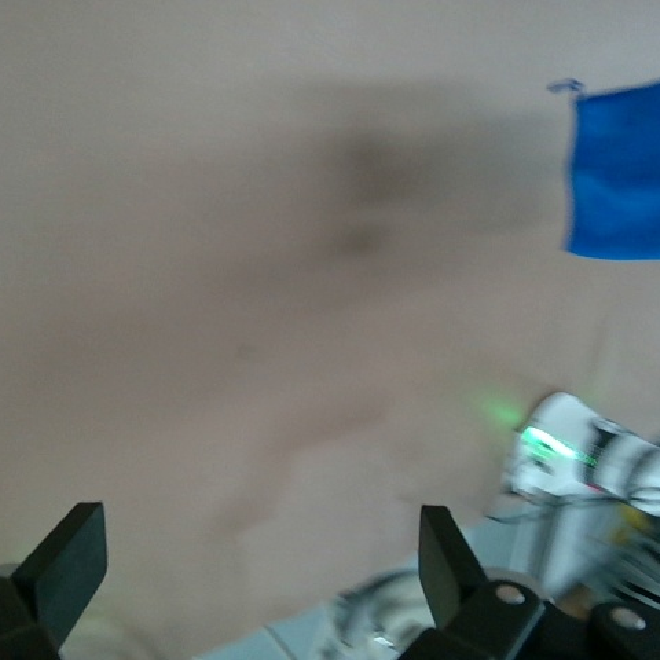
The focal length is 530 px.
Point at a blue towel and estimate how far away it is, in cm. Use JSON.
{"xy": [651, 172], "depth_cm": 50.0}
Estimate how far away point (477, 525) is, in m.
1.095
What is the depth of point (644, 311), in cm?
113.9
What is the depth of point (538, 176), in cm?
82.4
